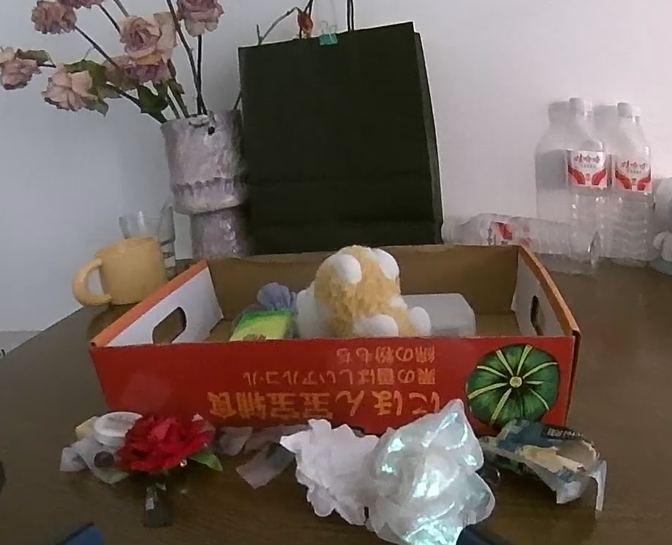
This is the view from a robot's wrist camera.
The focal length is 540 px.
Q1. Please tell me the depth of the surface at column 628, row 452 as seen from the camera.
A1. Around 29.9 centimeters

Q2. Please tell me the depth of the surface at column 609, row 429 as seen from the camera.
A2. Around 32.6 centimeters

Q3. Please tell me the depth of the surface at column 187, row 318 as seen from the camera.
A3. Around 51.0 centimeters

